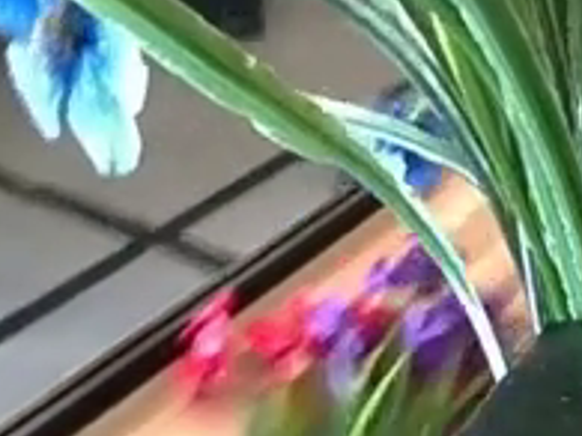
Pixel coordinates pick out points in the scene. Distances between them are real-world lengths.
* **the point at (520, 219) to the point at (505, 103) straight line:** 1.4 cm
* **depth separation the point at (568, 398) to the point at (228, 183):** 258.4 cm
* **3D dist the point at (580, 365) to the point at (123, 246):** 239.0 cm
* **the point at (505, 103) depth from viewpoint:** 10.8 cm
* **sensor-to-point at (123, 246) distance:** 244.2 cm
